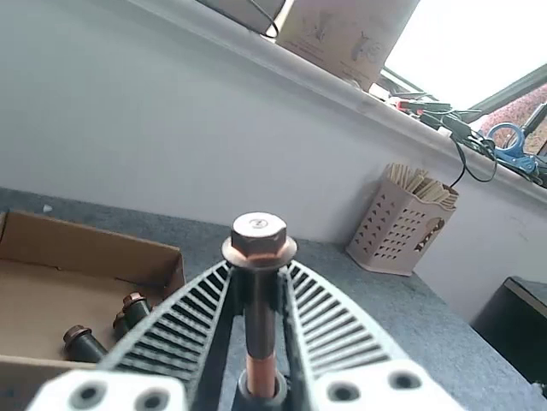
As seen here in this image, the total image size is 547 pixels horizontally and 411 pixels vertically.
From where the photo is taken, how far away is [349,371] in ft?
0.242

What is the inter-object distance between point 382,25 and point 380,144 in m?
0.217

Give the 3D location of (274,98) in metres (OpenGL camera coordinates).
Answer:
(0.001, 0.147, -0.530)

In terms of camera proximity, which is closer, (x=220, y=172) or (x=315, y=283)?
(x=315, y=283)

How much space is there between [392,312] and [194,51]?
1.513 feet

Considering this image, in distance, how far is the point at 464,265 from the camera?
3.317 ft

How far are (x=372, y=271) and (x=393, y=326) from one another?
155 millimetres

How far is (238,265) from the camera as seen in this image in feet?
0.359

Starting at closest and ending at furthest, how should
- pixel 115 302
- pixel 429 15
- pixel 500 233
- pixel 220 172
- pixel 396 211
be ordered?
pixel 115 302 → pixel 220 172 → pixel 396 211 → pixel 500 233 → pixel 429 15

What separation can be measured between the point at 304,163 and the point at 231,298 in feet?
1.671

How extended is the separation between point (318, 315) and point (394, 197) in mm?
645

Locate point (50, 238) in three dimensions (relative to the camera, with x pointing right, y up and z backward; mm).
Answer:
(-192, -28, -333)

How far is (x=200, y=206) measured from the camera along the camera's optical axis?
0.557m

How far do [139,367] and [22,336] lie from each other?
27.1 cm

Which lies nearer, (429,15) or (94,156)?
(94,156)

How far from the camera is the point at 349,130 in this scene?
2.022ft

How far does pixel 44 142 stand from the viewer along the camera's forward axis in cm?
42.3

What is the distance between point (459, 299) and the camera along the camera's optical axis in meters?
1.085

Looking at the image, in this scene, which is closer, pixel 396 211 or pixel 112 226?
pixel 112 226

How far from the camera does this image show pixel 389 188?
0.712 meters

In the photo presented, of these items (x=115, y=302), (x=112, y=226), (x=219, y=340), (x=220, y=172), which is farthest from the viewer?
(x=220, y=172)

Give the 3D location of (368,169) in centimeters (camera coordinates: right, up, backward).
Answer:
(16.7, 6.5, -68.0)

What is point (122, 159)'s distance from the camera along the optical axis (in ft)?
1.547
